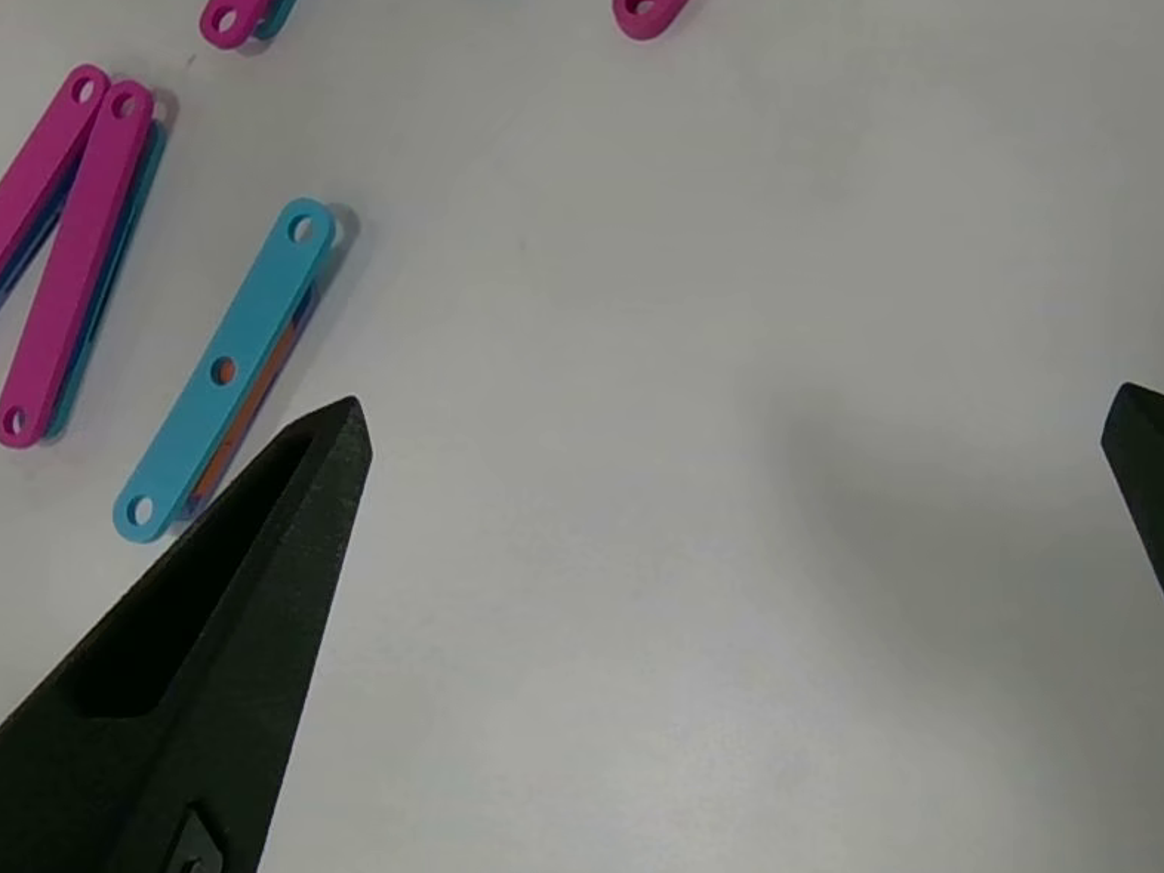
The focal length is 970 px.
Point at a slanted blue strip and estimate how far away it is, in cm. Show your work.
Location: (291, 261)
Edge pixels: (132, 540), (323, 206)
Size in the image = √((323 − 132)² + (540 − 206)²) = 385 px
Actual size ≈ 11.7 cm
Depth = focal length × actual size / size in the image = 970 × 11.7 / 385 = 29.5 cm
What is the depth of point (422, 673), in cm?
27.3
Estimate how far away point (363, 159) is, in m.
0.31
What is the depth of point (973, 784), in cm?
22.9
